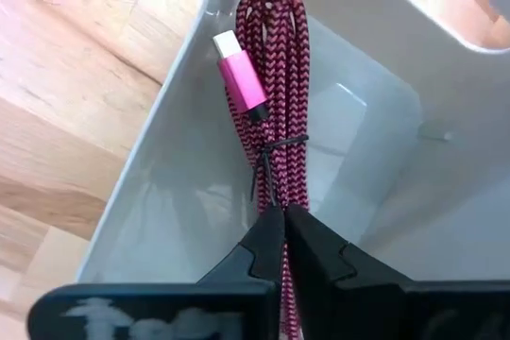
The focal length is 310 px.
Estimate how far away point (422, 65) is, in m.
0.163
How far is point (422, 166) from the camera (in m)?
0.170
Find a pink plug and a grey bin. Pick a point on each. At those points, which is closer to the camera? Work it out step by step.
Pink plug: at (239, 77), depth ≈ 10.5 cm
Grey bin: at (159, 161), depth ≈ 15.1 cm
Comparison: 10.5 < 15.1
Closer: pink plug
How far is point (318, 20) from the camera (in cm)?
14.9
